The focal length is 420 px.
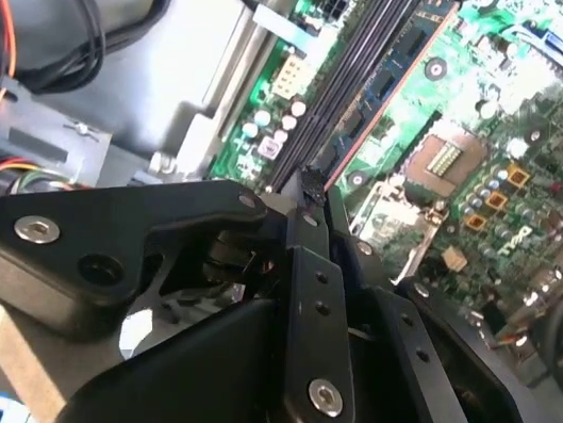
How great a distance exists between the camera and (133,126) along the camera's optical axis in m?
0.26

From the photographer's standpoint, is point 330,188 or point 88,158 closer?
point 330,188

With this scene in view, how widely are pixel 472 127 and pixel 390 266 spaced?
105 millimetres

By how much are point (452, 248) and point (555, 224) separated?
6.8 cm

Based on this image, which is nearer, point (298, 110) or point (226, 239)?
point (226, 239)

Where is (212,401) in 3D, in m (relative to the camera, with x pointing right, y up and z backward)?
(-0.010, -0.028, -0.062)

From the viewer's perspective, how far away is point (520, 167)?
0.25m

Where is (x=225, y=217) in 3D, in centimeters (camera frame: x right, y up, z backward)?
(-1.3, -0.2, -10.2)

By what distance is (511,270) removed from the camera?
293 mm

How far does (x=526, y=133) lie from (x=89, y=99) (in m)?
0.26

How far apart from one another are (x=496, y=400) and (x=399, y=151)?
0.18 meters

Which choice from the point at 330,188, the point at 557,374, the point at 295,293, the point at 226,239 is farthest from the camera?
the point at 557,374

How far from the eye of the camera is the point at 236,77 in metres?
0.24

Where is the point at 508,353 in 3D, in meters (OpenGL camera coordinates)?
(0.159, -0.099, -0.285)

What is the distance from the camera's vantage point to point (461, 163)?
0.813 feet

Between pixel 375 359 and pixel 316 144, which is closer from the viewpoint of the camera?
pixel 375 359

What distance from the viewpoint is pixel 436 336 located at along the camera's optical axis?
0.337 feet

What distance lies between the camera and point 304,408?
60 millimetres

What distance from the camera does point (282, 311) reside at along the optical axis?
0.270 feet

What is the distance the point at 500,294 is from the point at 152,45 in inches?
11.14

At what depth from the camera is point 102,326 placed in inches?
2.68

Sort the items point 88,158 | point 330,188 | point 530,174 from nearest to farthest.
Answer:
1. point 330,188
2. point 88,158
3. point 530,174

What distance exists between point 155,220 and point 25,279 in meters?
0.03
